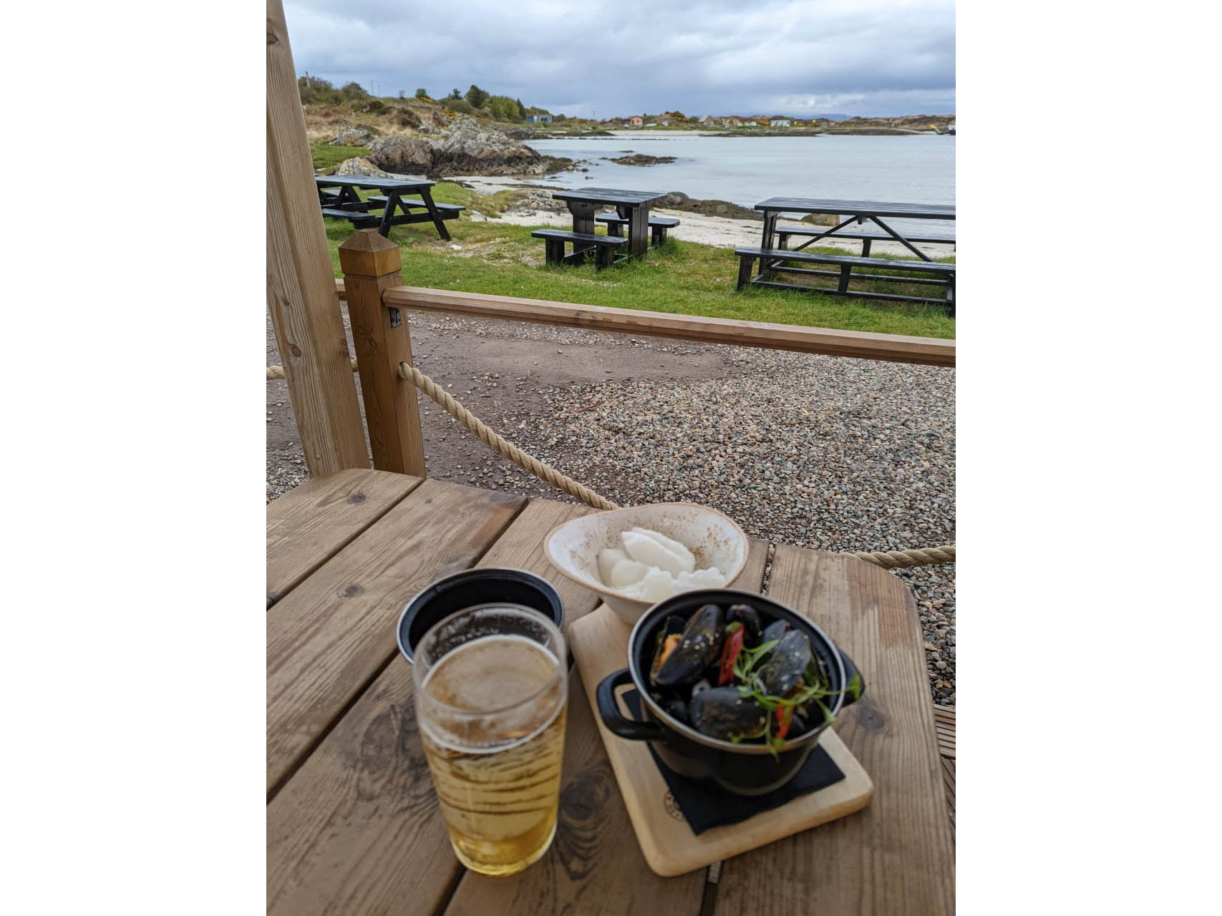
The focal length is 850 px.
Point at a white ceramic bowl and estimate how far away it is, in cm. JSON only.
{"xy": [660, 519], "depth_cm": 79.8}
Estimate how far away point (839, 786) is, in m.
0.635
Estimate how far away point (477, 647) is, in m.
0.599
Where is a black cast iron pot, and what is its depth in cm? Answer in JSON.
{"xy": [689, 741], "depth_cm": 56.5}
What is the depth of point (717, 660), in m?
0.590
